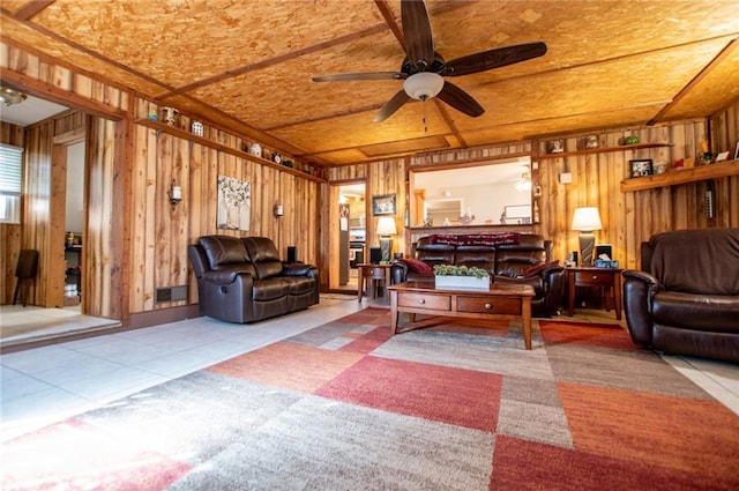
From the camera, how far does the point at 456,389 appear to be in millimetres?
1816

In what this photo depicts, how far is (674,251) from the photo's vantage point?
2773 millimetres

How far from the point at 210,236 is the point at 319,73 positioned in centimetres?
238

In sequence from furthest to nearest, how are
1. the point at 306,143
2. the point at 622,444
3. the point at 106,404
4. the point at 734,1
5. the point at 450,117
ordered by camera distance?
the point at 306,143 → the point at 450,117 → the point at 734,1 → the point at 106,404 → the point at 622,444

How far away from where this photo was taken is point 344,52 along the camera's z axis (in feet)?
9.23

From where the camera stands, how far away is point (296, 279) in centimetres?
427

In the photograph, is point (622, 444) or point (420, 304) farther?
point (420, 304)

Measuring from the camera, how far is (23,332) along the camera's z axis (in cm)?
288

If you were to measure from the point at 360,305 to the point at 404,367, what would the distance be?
8.79 feet

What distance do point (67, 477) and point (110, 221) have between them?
10.4ft

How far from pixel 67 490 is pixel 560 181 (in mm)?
5802

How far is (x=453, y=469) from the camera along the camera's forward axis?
1141mm

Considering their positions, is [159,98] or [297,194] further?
[297,194]

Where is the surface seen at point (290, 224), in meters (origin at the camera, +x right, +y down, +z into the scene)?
(-1.48, -0.39, 5.84)

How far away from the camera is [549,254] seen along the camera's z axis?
4824mm

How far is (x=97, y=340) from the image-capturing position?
9.52 feet

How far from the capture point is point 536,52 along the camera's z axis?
87.5 inches

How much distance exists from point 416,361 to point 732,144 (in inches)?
185

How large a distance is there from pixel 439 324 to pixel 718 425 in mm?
2200

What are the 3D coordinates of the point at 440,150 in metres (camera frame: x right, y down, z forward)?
(1.28, -1.70, 5.62)

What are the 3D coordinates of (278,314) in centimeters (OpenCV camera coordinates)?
(-112, 86, 388)

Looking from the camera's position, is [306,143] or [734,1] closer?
[734,1]

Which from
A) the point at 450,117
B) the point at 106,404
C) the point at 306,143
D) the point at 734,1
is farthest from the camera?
the point at 306,143
